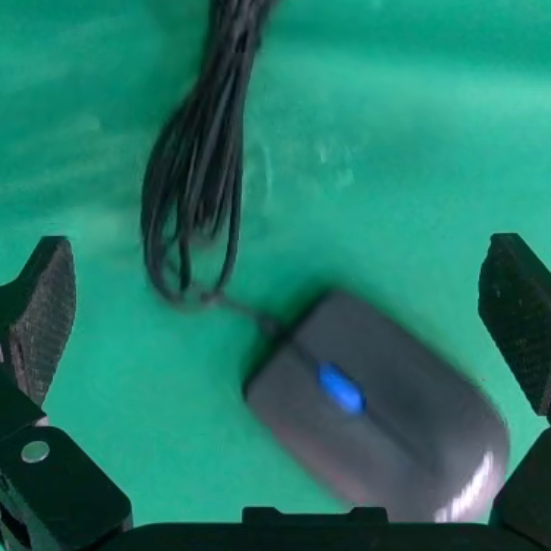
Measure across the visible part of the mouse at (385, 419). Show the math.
True span ≈ 6.5 cm
Edges: (328, 490), (440, 353)
Apparent span = √((440 − 328)² + (490 − 353)²) = 177 px
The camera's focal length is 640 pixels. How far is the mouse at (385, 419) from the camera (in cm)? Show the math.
Distance from the camera = focal length × true span / apparent span = 640 × 6.5 / 177 = 23.5 cm
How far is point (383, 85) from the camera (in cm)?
21.2
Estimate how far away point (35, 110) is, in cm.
19.1
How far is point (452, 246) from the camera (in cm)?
23.0
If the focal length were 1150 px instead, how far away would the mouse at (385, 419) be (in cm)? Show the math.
Distance from the camera = focal length × true span / apparent span = 1150 × 6.5 / 177 = 42.2 cm
